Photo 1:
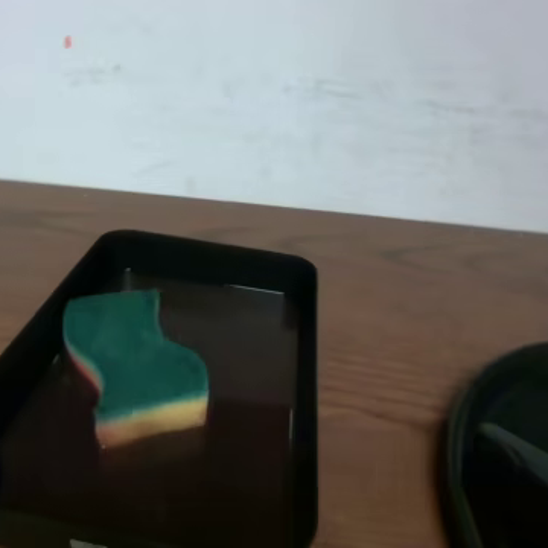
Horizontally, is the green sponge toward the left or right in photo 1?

Left.

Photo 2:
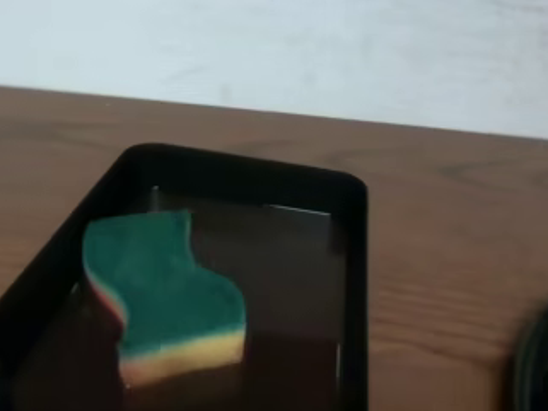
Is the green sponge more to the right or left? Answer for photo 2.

Left.

